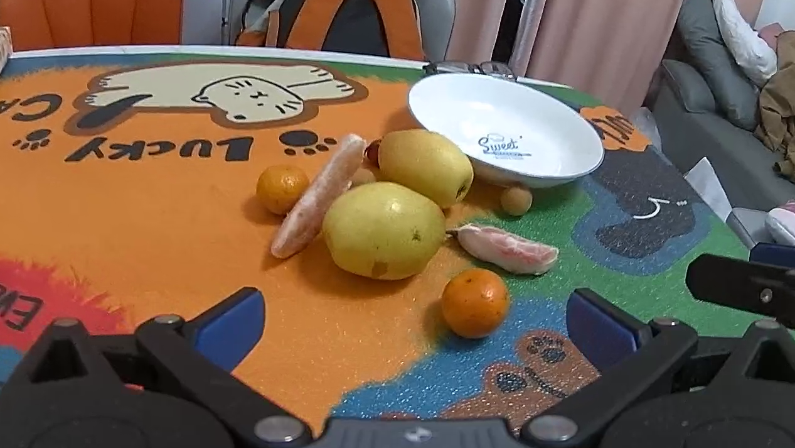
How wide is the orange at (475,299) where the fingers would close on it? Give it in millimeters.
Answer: Looks like 43 millimeters.
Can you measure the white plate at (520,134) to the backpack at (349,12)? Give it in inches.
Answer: Straight line: 19.2 inches.
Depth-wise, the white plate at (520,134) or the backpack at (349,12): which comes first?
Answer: The white plate is nearer the lens.
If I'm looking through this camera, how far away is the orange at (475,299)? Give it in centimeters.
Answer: About 26.6 centimeters.
